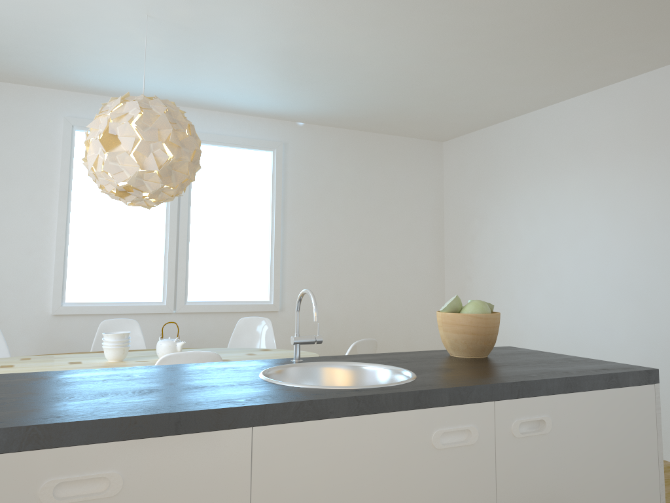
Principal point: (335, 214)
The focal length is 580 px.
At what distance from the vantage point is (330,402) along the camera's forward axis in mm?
1194

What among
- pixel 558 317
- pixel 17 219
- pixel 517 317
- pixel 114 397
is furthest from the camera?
pixel 517 317

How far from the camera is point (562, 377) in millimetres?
1482

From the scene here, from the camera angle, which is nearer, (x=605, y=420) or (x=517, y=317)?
(x=605, y=420)

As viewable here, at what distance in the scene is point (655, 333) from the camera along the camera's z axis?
4024mm

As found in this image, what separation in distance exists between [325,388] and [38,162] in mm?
4117

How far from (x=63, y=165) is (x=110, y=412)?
13.3 feet

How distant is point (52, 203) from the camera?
4607mm

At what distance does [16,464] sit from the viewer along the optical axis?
3.09ft

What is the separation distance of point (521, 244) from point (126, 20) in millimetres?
3706

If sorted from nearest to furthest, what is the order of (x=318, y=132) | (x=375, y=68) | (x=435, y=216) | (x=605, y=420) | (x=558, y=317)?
(x=605, y=420)
(x=375, y=68)
(x=558, y=317)
(x=318, y=132)
(x=435, y=216)

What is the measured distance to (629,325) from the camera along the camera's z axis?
4.21 m

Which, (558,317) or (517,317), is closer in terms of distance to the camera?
(558,317)

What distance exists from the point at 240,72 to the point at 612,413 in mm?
3462

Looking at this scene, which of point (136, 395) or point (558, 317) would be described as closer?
point (136, 395)

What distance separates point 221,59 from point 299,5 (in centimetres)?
101

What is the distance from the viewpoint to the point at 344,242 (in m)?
5.72

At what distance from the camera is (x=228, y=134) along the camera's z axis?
530cm

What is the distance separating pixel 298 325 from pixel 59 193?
356cm

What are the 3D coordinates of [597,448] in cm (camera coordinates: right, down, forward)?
(69, 61, 151)

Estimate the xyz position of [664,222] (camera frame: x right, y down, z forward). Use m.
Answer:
(2.28, 0.05, 4.01)

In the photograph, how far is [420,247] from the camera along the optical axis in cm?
611

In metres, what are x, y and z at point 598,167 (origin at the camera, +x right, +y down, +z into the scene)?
(2.06, -0.37, 4.53)
